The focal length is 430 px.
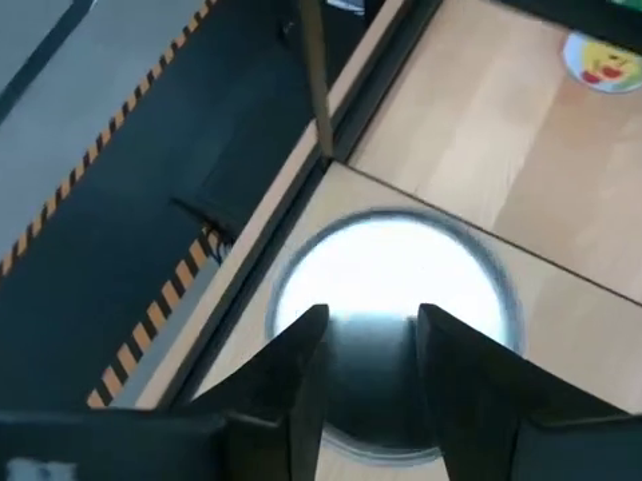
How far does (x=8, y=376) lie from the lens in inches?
42.12

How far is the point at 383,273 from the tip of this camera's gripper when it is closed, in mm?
14

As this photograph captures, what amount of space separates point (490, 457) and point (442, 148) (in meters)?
0.238

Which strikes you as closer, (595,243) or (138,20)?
(595,243)

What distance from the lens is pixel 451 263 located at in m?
0.115

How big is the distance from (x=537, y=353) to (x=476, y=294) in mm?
110

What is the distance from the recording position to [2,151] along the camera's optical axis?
50.08 inches

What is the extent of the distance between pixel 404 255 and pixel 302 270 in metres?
0.028

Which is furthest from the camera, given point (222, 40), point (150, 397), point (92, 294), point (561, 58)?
point (222, 40)

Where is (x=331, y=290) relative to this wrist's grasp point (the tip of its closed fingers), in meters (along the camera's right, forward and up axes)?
(-0.010, 0.008, 0.007)

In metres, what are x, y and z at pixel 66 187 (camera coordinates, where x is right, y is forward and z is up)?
(-0.704, 1.209, 0.146)

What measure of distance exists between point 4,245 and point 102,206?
286mm

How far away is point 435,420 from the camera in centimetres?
9.1

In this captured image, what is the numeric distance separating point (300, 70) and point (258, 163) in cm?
17.5

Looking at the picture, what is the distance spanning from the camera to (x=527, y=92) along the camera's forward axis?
0.286 m

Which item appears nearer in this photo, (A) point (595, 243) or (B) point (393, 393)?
(B) point (393, 393)

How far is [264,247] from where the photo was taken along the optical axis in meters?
0.250

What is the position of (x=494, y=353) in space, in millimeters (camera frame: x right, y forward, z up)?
(31, 76, -20)

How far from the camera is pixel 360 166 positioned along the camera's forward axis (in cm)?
27.9

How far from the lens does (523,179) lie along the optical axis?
10.60 inches

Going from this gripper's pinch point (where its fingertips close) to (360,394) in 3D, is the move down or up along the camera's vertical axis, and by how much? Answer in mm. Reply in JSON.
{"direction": "down", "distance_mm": 18}

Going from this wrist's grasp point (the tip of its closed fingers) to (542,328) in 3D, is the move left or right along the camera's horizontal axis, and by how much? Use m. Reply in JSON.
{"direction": "right", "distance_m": 0.091}

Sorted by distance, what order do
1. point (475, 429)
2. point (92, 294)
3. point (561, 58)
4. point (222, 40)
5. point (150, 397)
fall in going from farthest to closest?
point (222, 40)
point (92, 294)
point (561, 58)
point (150, 397)
point (475, 429)

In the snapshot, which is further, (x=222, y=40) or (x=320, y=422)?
(x=222, y=40)

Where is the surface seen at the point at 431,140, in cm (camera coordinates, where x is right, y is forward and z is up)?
(7.2, 28.1, 6.5)

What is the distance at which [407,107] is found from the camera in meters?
0.289

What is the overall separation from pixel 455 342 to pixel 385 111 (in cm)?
23.5
